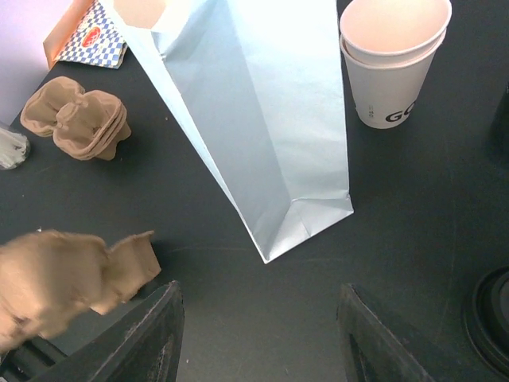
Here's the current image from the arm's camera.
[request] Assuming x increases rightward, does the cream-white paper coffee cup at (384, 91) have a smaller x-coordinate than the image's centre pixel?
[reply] no
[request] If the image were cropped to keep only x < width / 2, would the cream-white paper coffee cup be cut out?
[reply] yes
